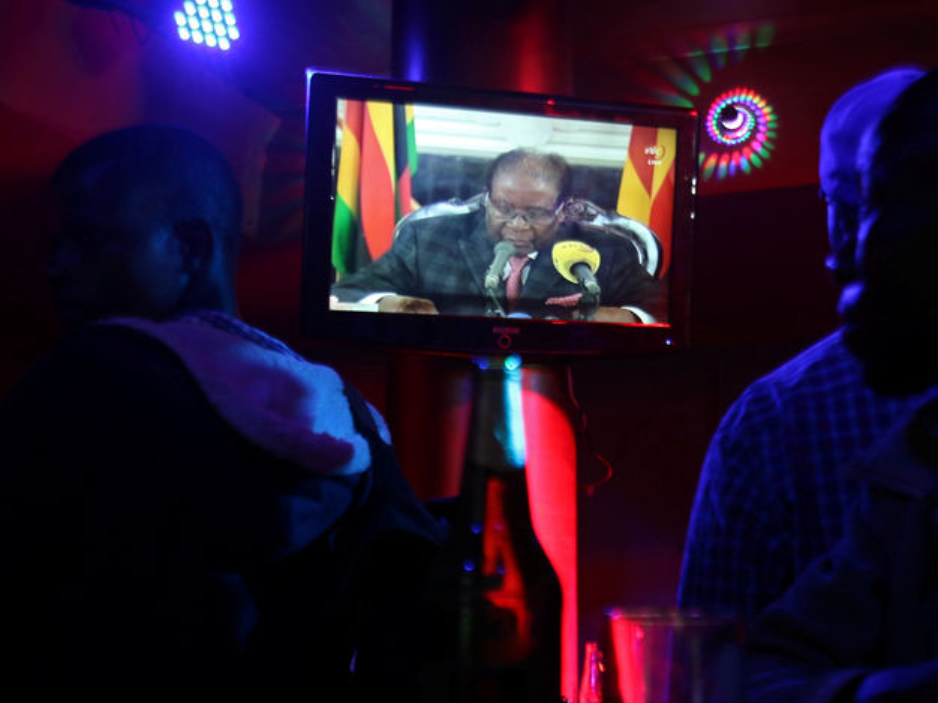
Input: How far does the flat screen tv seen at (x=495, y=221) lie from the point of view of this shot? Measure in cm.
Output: ~251.8 cm.
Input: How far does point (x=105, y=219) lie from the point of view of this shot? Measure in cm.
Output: ~197.3 cm.
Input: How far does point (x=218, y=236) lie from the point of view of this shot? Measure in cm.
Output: ~204.1 cm.
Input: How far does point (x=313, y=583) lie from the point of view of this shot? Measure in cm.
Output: ~171.3 cm.
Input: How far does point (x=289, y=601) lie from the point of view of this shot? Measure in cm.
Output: ~168.6 cm.
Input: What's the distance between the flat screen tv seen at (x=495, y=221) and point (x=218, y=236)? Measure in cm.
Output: ~59.1 cm.
